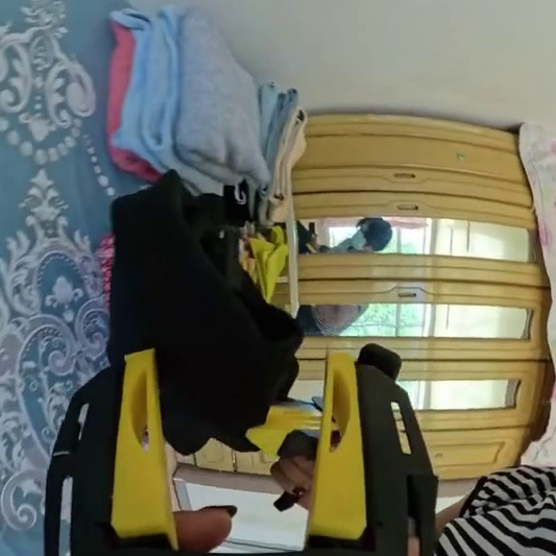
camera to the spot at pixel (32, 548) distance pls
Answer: Its depth is about 0.18 meters.
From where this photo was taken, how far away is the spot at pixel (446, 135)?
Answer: Depth: 1.47 meters.
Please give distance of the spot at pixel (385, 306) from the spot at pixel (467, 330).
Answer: Looks like 0.55 meters.
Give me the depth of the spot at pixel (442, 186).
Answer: That's 1.51 meters.
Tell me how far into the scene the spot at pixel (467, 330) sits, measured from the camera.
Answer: Around 1.58 meters.
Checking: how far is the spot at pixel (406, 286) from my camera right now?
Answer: The camera is 1.63 meters from the spot at pixel (406, 286).
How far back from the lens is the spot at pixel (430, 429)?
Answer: Roughly 1.60 meters.
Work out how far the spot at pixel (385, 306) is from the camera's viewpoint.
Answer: Estimated at 1.66 meters.
